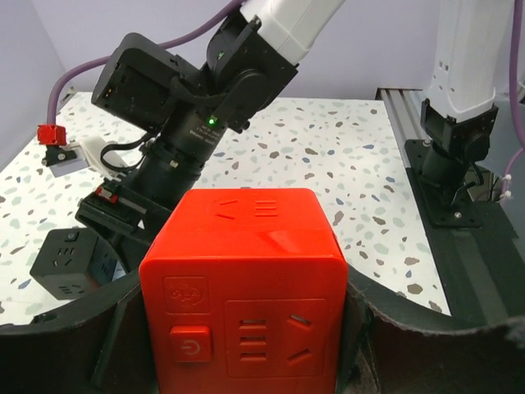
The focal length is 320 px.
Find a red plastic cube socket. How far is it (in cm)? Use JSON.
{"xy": [243, 272], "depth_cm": 8.8}
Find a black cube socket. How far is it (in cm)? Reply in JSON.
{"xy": [75, 263], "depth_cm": 32.8}
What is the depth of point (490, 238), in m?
0.442
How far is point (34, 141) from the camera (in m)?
0.616
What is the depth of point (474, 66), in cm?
35.3
